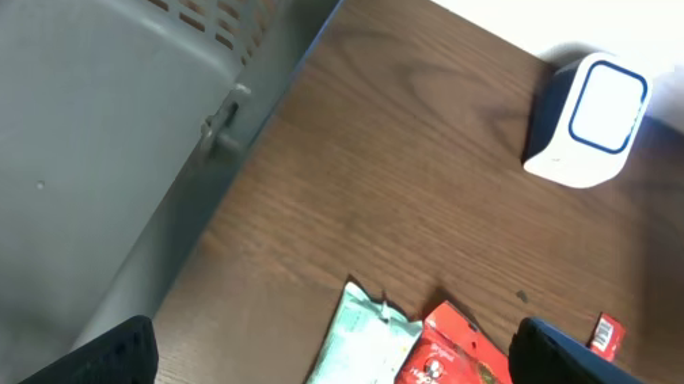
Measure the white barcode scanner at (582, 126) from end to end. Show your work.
Actual size ≈ 13.9 cm
Edge pixels: (560, 182), (610, 56)
Apparent size = √((610 - 560)² + (182 - 56)²) = 136 px
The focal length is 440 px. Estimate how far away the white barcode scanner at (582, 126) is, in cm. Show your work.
Distance = focal length × actual size / apparent size = 440 × 13.9 / 136 = 45.0 cm
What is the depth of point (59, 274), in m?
0.353
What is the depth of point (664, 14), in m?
0.419
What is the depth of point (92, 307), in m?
0.355
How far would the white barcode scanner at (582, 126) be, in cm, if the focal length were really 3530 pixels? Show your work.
Distance = focal length × actual size / apparent size = 3530 × 13.9 / 136 = 360.8 cm
